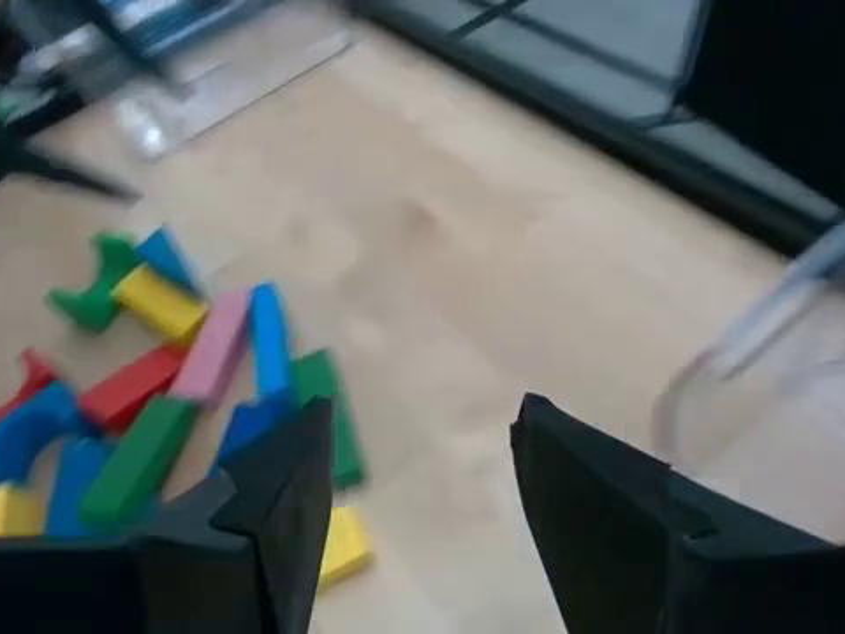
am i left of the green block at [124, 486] No.
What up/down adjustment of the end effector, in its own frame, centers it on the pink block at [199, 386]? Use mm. 91 mm down.
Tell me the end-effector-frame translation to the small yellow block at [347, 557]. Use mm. 24 mm to the left, 126 mm down and 98 mm forward.
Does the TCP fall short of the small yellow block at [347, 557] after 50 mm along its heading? Yes.
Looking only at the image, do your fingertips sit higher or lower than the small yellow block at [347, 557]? Higher.
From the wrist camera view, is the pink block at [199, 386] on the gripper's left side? Yes.
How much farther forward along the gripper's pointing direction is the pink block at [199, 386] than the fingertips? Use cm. 18.8 cm.
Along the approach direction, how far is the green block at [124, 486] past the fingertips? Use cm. 13.0 cm.
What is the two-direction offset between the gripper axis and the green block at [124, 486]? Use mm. 132 mm to the left and 115 mm down.
